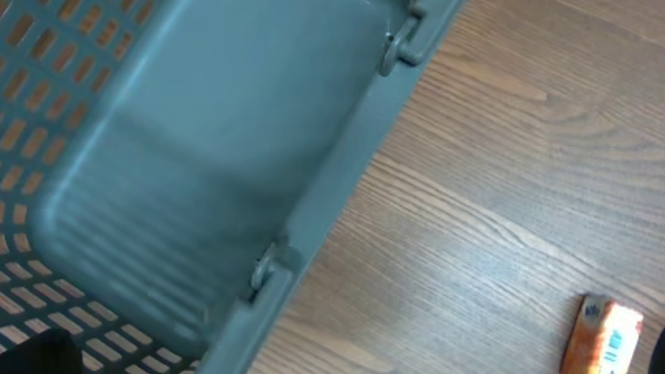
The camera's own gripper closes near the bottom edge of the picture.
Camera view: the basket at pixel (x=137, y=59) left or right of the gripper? Left
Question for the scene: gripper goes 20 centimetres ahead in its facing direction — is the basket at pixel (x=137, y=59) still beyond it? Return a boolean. True
